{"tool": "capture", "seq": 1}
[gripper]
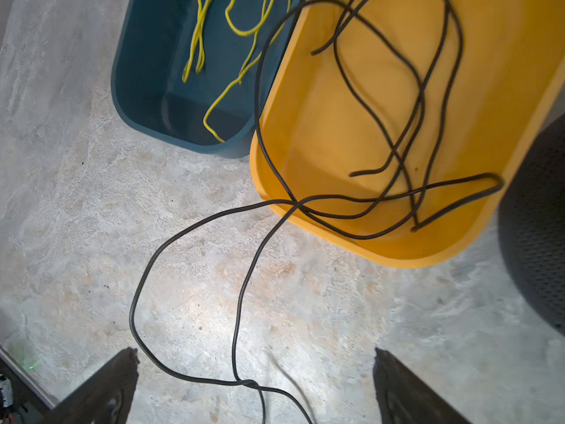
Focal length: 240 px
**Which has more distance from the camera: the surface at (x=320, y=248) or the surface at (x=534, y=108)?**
surface at (x=320, y=248)

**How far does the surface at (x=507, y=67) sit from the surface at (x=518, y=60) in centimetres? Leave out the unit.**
0.7

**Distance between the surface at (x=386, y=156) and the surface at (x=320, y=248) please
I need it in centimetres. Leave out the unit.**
9.9

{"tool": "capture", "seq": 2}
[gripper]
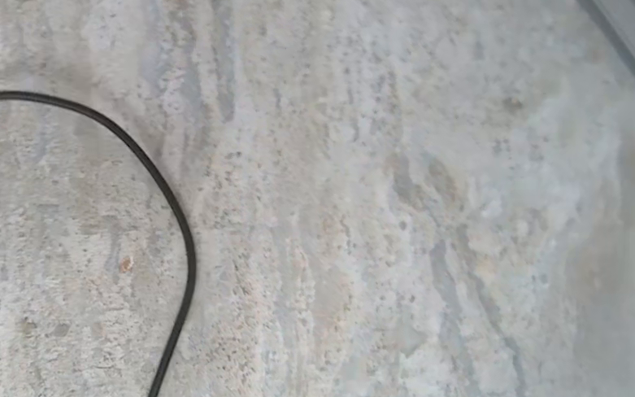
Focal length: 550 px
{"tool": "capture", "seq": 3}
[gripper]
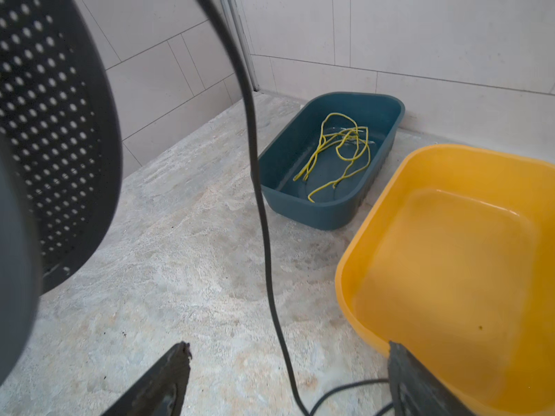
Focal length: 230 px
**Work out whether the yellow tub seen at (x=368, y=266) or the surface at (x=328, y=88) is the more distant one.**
surface at (x=328, y=88)

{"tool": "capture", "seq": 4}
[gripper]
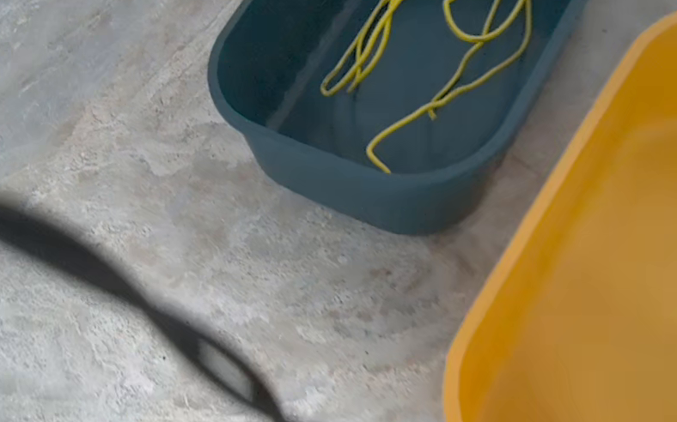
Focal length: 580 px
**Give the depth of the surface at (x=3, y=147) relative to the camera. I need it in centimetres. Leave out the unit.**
41.0

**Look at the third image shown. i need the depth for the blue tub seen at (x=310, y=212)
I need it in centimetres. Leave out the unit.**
29.1

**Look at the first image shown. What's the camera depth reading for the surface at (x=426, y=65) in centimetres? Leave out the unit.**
23.4

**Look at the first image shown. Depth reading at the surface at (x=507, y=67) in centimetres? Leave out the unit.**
22.3

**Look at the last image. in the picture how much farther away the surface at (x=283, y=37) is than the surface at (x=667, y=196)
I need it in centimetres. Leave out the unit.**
6.1

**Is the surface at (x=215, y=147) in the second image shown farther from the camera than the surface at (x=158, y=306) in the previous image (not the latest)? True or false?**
false

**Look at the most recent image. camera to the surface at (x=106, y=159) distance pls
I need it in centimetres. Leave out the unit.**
38.9

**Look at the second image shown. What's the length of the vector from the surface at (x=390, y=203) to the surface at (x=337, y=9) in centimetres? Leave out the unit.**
6.8

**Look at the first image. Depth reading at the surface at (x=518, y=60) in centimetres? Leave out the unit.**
22.2

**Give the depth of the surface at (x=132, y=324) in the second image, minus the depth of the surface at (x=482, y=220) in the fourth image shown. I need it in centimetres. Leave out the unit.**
-13.3

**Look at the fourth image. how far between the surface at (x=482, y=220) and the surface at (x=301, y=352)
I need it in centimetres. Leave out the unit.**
11.9

